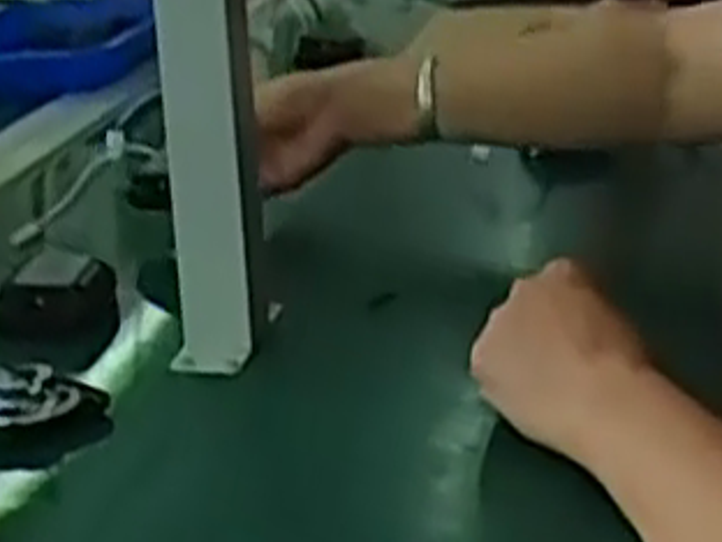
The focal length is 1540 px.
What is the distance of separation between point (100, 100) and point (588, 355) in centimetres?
75.7

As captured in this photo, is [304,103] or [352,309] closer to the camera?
[352,309]

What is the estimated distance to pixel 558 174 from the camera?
43.95 inches

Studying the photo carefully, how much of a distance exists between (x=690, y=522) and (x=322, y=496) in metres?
0.25

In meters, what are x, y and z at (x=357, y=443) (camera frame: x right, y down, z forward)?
(-0.002, 0.089, 0.800)

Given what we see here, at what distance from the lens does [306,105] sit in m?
1.05

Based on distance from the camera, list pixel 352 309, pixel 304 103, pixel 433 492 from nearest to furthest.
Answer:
pixel 433 492, pixel 352 309, pixel 304 103

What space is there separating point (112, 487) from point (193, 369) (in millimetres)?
100

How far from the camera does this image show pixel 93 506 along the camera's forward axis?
29.82 inches

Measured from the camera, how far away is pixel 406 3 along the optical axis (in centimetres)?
237.2

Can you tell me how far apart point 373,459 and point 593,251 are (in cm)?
50.6

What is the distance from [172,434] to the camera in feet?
2.67

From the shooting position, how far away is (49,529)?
2.421 feet

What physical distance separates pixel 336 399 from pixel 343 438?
0.083 feet

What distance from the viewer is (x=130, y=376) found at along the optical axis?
84.0cm

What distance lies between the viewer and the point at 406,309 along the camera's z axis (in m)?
0.89

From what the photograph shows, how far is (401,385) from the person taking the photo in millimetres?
806

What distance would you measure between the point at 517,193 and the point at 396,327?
30.3cm

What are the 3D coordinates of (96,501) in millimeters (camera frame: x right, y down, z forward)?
(-132, 115, 761)

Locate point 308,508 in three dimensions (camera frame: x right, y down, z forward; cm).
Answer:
(-2.7, 12.0, 78.5)

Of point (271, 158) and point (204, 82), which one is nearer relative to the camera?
point (204, 82)

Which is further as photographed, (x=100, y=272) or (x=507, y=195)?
(x=507, y=195)

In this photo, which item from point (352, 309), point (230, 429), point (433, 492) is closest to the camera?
point (433, 492)
